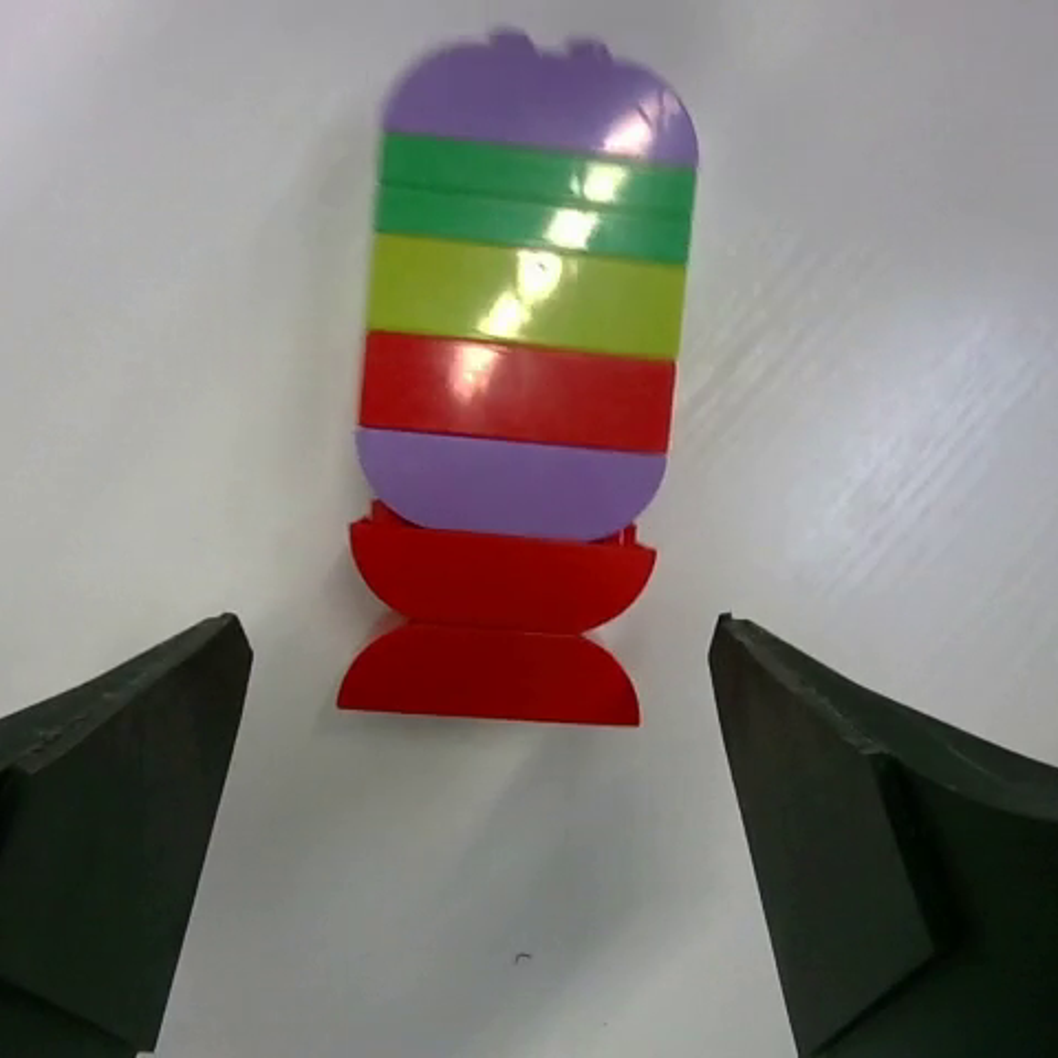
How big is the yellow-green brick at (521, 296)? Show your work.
Real size ≈ 6.4 cm
Edges: (370, 280), (679, 313)
Apparent size = √((679 − 370)² + (313 − 280)²) = 311 px
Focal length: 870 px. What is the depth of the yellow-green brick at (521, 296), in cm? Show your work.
Distance from the camera = focal length × real size ÷ apparent size = 870 × 6.4 ÷ 311 = 17.9 cm
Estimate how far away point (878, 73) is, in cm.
20.7
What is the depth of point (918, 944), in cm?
7.5
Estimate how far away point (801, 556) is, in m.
0.216
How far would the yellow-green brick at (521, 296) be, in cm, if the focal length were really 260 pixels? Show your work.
Distance from the camera = focal length × real size ÷ apparent size = 260 × 6.4 ÷ 311 = 5.4 cm
